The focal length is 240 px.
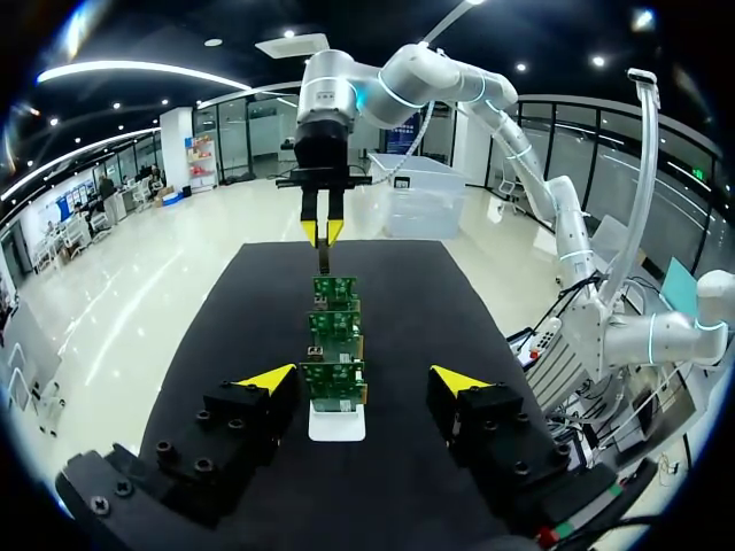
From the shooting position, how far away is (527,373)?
2.297ft

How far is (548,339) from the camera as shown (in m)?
0.572

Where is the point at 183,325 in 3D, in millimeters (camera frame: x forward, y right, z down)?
(1400, -1405, 346)

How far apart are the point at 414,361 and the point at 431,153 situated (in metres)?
5.850

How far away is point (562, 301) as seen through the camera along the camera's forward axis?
0.546 metres

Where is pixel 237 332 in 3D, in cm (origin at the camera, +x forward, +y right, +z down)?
(43.7, -27.3, 10.9)

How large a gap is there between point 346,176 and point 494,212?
4.401 m

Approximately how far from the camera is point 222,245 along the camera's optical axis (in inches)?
95.49

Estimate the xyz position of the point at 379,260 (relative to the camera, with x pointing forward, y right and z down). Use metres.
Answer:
(0.701, 0.028, -0.057)

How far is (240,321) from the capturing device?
0.462 metres

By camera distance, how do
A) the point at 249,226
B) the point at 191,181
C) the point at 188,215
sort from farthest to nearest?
the point at 191,181 > the point at 188,215 > the point at 249,226

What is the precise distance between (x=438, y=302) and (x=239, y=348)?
0.442m

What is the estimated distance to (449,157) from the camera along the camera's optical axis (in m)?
5.187

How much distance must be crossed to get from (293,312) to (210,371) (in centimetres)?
21.9

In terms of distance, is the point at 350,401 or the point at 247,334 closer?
the point at 350,401

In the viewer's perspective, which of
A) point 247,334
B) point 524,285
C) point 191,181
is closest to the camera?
point 247,334

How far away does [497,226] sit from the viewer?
331.8cm

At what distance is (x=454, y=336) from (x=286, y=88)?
19.805ft

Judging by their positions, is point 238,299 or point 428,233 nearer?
point 238,299

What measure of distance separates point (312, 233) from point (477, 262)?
2338mm

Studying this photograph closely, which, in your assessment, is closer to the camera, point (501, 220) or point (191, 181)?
point (501, 220)

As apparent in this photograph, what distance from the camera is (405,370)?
1.293 ft

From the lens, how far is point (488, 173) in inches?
195.59
